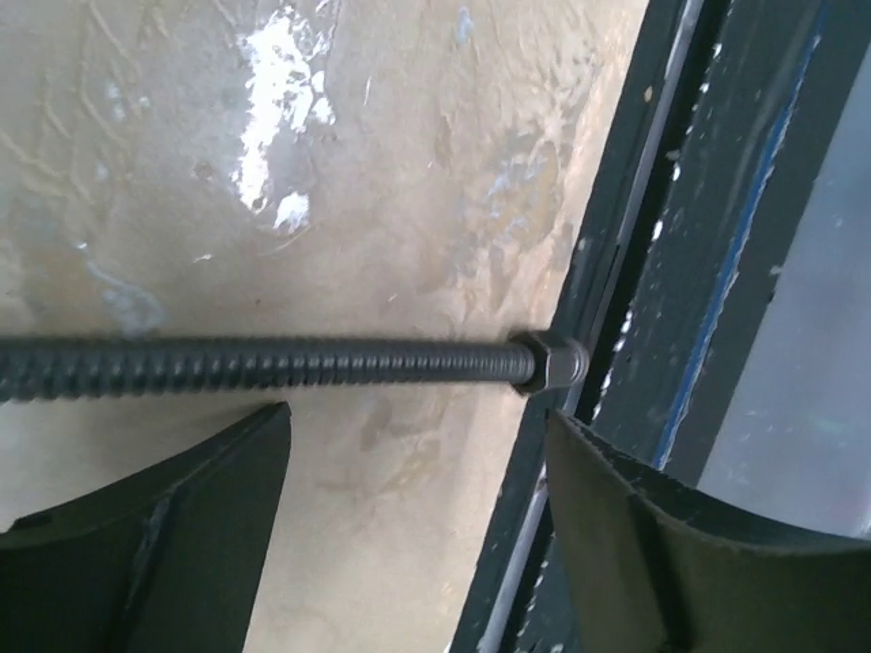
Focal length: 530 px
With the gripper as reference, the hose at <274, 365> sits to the left.
